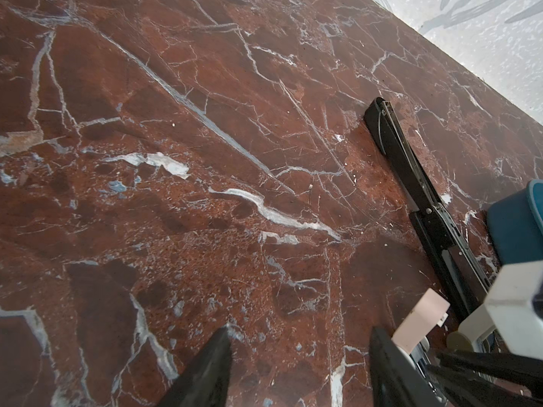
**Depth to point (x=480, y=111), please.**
18.3 inches

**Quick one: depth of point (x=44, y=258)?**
6.5 inches

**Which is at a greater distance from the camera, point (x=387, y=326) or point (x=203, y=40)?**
Point (x=203, y=40)

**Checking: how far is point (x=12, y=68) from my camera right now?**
7.8 inches

